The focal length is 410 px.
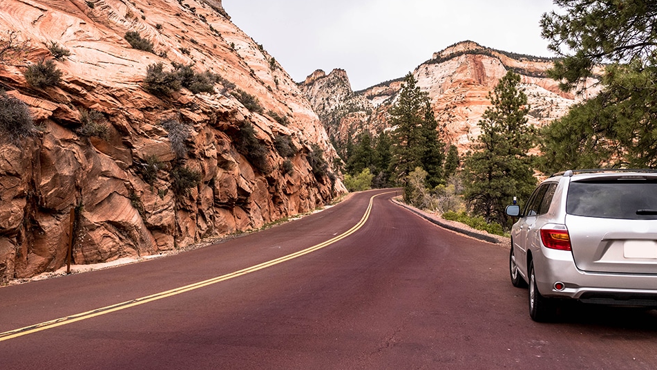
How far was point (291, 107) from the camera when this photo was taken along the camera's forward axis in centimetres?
4639

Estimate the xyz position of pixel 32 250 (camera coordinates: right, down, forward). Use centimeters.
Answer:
(-680, 147, 929)

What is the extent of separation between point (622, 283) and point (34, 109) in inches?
490

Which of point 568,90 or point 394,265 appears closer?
point 394,265

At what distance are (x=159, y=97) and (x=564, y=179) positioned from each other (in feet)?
47.5

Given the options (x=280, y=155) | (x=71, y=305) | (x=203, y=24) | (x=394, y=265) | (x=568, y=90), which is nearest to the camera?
(x=71, y=305)

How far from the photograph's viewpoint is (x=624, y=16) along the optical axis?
9.24m

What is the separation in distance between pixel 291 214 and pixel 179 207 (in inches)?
518

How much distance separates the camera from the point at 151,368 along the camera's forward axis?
392 cm

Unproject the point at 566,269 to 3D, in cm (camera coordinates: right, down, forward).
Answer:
(262, 92, 460)

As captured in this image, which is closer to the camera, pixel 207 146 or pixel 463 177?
pixel 207 146

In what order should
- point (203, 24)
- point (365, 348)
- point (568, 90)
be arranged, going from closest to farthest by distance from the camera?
point (365, 348), point (568, 90), point (203, 24)

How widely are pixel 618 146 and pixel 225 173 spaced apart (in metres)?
14.2

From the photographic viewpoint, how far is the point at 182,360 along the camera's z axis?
13.4 ft

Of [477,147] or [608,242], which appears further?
[477,147]

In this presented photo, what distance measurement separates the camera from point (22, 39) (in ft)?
41.9

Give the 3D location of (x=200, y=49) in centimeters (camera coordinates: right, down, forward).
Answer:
(-999, -1058, 3094)

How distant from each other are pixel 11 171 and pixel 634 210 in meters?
11.4

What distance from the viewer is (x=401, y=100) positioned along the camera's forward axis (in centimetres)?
5777

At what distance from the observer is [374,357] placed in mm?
4158

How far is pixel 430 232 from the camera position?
1643 centimetres

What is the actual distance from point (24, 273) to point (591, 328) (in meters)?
10.5

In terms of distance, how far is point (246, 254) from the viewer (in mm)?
11320
